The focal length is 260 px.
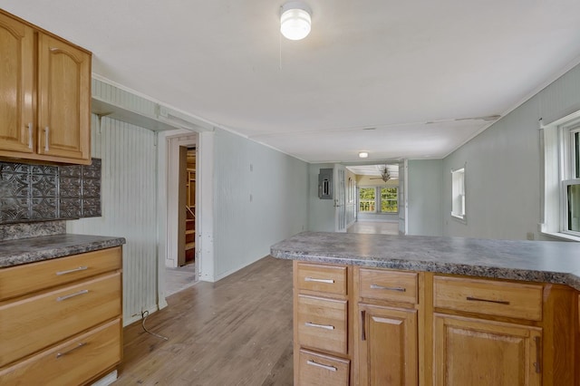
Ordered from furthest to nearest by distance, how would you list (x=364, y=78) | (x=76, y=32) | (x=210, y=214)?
1. (x=210, y=214)
2. (x=364, y=78)
3. (x=76, y=32)

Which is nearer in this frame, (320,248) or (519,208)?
(320,248)

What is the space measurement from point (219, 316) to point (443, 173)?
6483mm

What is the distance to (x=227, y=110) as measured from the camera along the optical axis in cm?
308

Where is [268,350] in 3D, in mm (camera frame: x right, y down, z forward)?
(-175, 1293, 2135)

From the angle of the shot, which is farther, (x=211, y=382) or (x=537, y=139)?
(x=537, y=139)

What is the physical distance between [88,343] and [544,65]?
3.71 m

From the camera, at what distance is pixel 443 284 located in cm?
121

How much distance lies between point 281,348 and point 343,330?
3.42 feet

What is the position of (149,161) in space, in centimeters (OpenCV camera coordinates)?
(-153, -34, 283)

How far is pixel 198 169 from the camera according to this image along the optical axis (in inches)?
148

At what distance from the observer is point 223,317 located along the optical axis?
106 inches

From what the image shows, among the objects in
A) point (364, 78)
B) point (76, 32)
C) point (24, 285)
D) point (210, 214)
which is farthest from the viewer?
point (210, 214)

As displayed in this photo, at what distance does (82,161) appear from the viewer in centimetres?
180

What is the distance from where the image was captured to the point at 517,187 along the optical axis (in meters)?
2.78

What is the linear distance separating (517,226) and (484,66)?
5.89 ft

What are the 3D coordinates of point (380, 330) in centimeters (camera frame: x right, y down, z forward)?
(45, 68, 129)

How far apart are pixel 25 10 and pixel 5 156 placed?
800 millimetres

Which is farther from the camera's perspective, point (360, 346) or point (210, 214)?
point (210, 214)

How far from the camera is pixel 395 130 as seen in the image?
406 cm

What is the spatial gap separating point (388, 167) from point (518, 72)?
8.31 m

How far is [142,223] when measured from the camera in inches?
108

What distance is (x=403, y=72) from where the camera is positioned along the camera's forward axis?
2.10m
